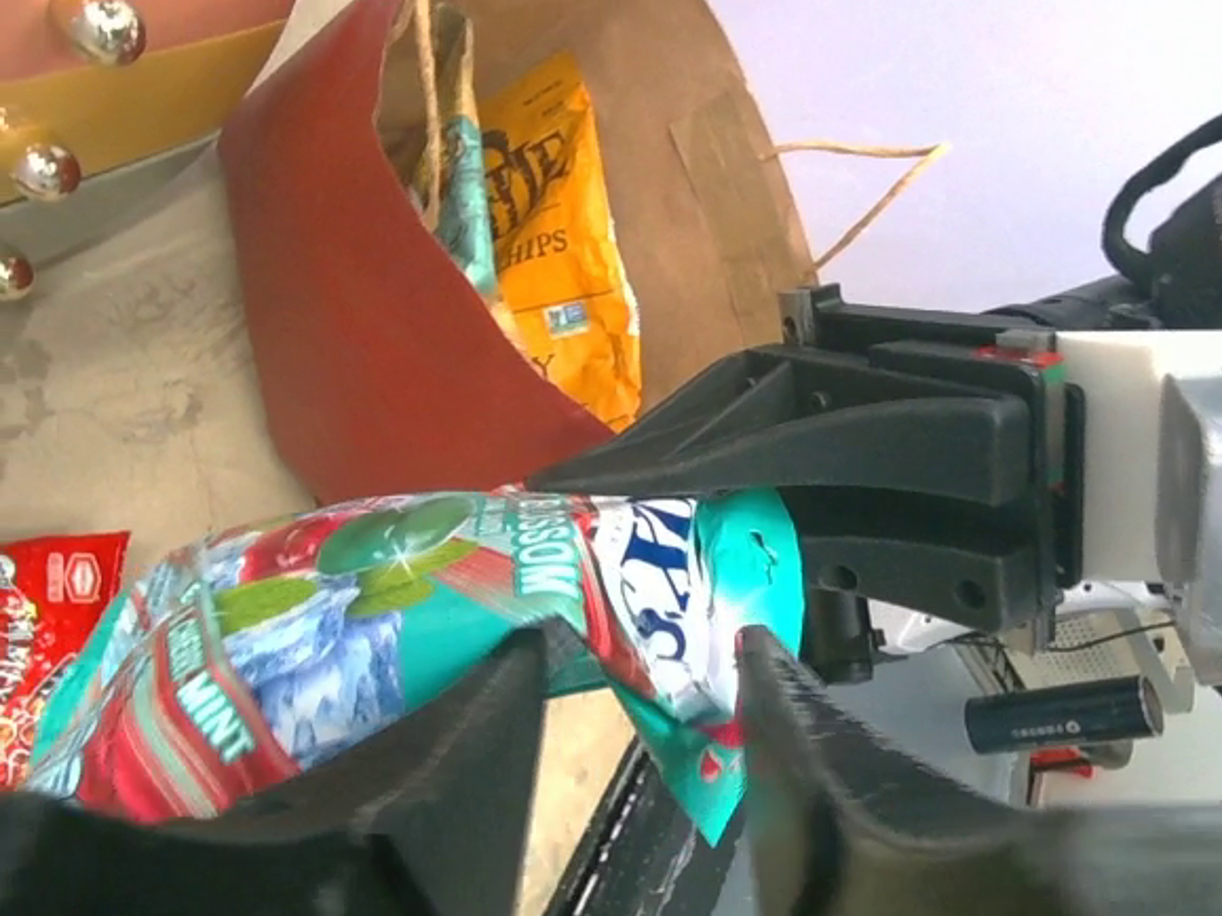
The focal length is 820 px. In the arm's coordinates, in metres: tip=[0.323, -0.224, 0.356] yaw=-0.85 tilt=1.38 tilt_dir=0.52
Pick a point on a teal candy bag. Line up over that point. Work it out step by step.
Teal candy bag: pixel (321, 623)
Spot straight below the gripper: (624, 646)
Offset right in the picture ≈ -0.044 m
Offset up in the picture ≈ 0.000 m
Picture right, in the arm's axes = (cos(yaw), sin(yaw)) = (cos(-0.85), sin(-0.85)) = (0.660, -0.751)
Picture up, in the arm's axes = (-sin(yaw), cos(yaw)) = (0.751, 0.660)
Move = offset right × picture right + offset up × picture up = -0.044 × (0.660, -0.751) + 0.000 × (0.751, 0.660) = (-0.029, 0.033) m
Goal = tip + move = (0.323, -0.224) + (-0.029, 0.033) = (0.294, -0.191) m
Length of the move = √((-0.029)² + 0.033²) = 0.044 m
Lined up before the move (within 0.02 m)? 0.044 ≥ 0.02, so no
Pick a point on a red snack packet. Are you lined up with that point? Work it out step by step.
Red snack packet: pixel (58, 581)
Spot straight below the gripper: (624, 646)
Offset right in the picture ≈ -0.047 m
Offset up in the picture ≈ 0.078 m
Picture right, in the arm's axes = (cos(yaw), sin(yaw)) = (cos(-0.85), sin(-0.85)) = (0.660, -0.751)
Picture up, in the arm's axes = (-sin(yaw), cos(yaw)) = (0.751, 0.660)
Move = offset right × picture right + offset up × picture up = -0.047 × (0.660, -0.751) + 0.078 × (0.751, 0.660) = (0.028, 0.087) m
Goal = tip + move = (0.323, -0.224) + (0.028, 0.087) = (0.351, -0.137) m
Length of the move = √(0.028² + 0.087²) = 0.091 m
Lined up (within 0.02 m)? 0.091 ≥ 0.02, so no
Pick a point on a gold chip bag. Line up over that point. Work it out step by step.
Gold chip bag: pixel (560, 269)
Spot straight below the gripper: (624, 646)
Offset right in the picture ≈ 0.119 m, ignoring height (the point only appears left of the landing spot because of the viewpoint)
Offset up in the picture ≈ 0.291 m
Picture right, in the arm's axes = (cos(yaw), sin(yaw)) = (cos(-0.85), sin(-0.85)) = (0.660, -0.751)
Picture up, in the arm's axes = (-sin(yaw), cos(yaw)) = (0.751, 0.660)
Move = offset right × picture right + offset up × picture up = 0.119 × (0.660, -0.751) + 0.291 × (0.751, 0.660) = (0.297, 0.103) m
Goal = tip + move = (0.323, -0.224) + (0.297, 0.103) = (0.620, -0.121) m
Length of the move = √(0.297² + 0.103²) = 0.314 m
Lined up before the move (within 0.02 m)? 0.314 ≥ 0.02, so no
